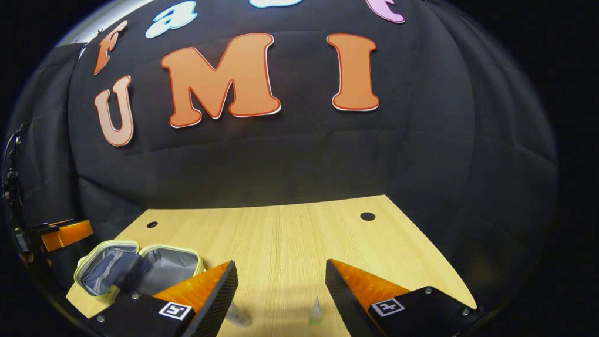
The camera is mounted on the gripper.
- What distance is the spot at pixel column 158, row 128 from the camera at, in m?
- About 0.488 meters.
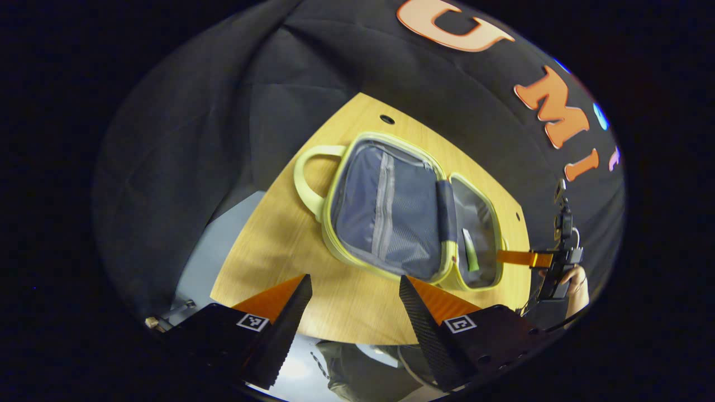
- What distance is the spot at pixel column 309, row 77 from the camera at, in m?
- About 0.490 meters.
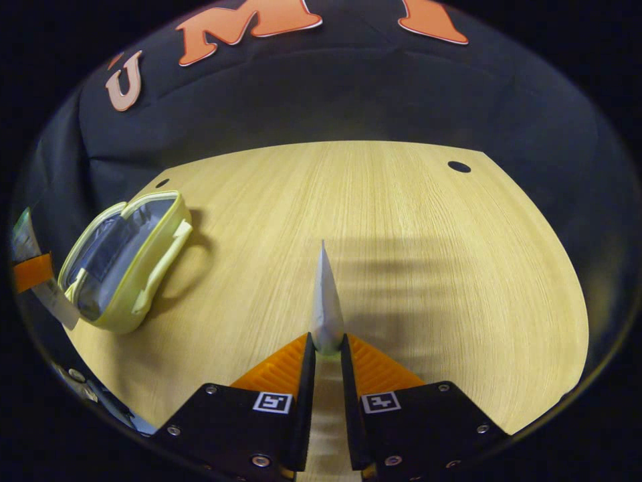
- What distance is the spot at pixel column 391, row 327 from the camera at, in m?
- About 0.194 meters.
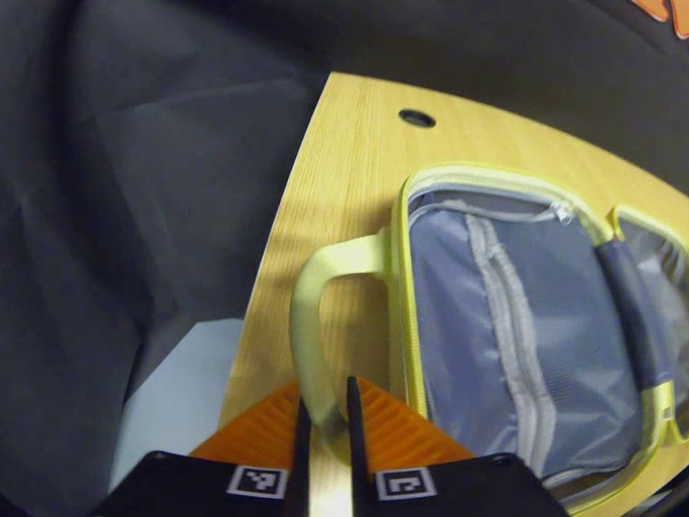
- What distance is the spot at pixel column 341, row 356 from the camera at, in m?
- About 0.161 meters.
